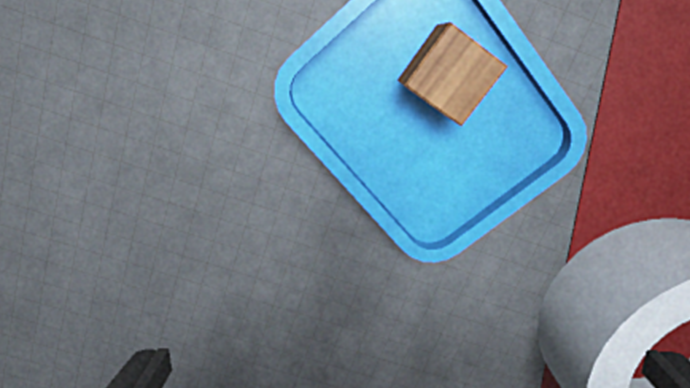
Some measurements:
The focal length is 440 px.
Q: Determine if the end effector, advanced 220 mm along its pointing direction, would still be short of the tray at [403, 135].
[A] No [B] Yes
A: A
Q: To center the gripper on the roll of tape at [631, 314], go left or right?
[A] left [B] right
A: B
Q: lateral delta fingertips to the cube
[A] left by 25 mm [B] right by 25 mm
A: B
